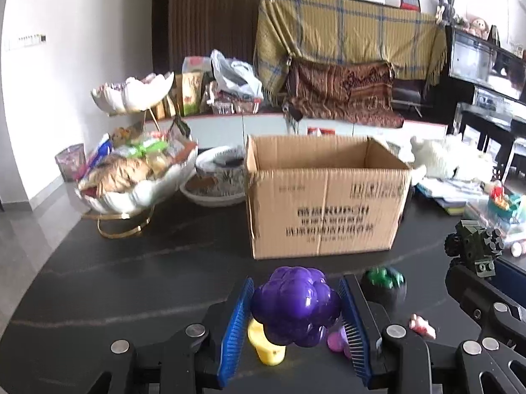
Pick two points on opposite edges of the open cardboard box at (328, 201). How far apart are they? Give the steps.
Real size ≈ 21.1 cm
Opposite edges: (327, 135), (329, 256)
Size in the image = √((329 − 327)² + (256 − 135)²) = 121 px
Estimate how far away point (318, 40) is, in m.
1.337
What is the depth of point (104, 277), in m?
0.343
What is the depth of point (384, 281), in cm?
29.5
